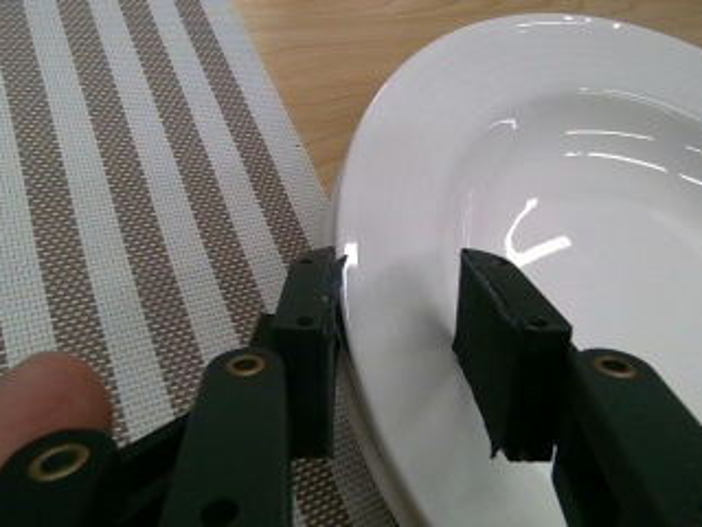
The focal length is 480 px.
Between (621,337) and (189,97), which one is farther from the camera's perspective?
(189,97)

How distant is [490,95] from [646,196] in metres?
0.079

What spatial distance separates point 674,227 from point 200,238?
172 millimetres

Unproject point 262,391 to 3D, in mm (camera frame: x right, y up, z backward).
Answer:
(-12, -17, -63)

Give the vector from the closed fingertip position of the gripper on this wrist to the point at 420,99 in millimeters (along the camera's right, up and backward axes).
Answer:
(8, 53, -18)

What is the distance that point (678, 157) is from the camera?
17.7 centimetres

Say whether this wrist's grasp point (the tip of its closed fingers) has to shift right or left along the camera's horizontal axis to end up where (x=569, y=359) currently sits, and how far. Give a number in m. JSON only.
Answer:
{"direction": "right", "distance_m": 0.021}

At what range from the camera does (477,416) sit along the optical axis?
0.089 meters

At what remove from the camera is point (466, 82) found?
14.5 centimetres

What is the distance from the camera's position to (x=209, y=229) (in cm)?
15.8

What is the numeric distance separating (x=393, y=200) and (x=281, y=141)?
0.093m

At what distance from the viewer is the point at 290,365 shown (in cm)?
7.4

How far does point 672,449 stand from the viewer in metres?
0.053

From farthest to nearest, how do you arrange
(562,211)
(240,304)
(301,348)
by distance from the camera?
(562,211) > (240,304) > (301,348)

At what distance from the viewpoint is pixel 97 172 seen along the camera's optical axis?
0.156m

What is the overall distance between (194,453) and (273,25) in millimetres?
212

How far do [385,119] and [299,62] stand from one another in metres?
0.110

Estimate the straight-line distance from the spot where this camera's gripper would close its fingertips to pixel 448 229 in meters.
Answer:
0.022

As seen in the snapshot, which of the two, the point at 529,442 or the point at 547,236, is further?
the point at 547,236

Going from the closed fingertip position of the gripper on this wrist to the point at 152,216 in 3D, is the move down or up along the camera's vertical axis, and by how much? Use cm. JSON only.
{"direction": "up", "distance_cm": 2.3}

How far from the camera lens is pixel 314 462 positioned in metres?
0.131

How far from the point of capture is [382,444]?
82 millimetres

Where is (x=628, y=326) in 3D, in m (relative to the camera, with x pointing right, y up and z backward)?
(0.093, -0.021, -0.158)

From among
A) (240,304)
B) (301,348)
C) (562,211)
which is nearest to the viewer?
(301,348)

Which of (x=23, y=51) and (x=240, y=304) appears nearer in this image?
(x=240, y=304)

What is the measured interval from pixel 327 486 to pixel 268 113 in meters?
0.138

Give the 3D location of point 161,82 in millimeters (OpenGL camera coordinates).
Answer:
(-73, 69, -182)
